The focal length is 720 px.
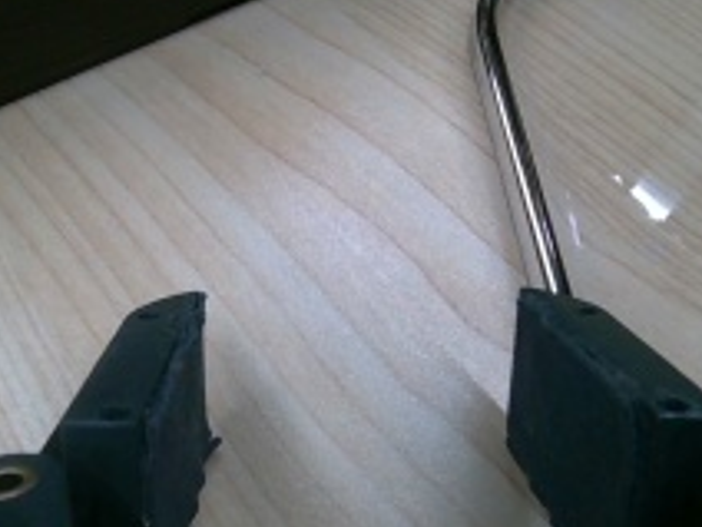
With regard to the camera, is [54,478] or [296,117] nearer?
[54,478]

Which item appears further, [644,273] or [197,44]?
[197,44]

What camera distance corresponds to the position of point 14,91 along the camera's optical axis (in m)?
0.14

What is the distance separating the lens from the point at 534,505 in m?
0.10

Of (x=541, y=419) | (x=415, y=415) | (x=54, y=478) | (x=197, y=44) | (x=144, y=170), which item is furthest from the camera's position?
(x=197, y=44)

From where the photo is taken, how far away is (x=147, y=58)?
0.497 feet

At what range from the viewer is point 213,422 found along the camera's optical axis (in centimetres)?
10.8

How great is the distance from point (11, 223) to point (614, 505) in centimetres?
10.8

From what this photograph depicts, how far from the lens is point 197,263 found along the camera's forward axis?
12.3 cm

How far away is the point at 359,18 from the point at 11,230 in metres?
0.09

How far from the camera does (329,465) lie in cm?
10.5

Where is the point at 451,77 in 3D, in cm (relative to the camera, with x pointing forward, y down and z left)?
(15.2, -3.8, -2.0)

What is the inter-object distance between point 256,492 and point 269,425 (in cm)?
1.0

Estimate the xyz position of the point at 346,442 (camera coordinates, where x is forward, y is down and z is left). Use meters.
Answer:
(0.107, 0.027, 0.001)

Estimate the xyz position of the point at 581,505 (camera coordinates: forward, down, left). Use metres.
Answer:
(0.076, 0.025, -0.024)

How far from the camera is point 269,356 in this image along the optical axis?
11.4 cm

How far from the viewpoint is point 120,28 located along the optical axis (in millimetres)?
146

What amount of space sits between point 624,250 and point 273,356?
6.4cm

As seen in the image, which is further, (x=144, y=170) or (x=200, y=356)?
(x=144, y=170)

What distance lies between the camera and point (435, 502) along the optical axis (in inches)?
4.04

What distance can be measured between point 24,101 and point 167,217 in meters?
0.04

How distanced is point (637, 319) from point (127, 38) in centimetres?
11.2

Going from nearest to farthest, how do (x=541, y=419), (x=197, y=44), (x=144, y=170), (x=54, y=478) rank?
(x=54, y=478), (x=541, y=419), (x=144, y=170), (x=197, y=44)
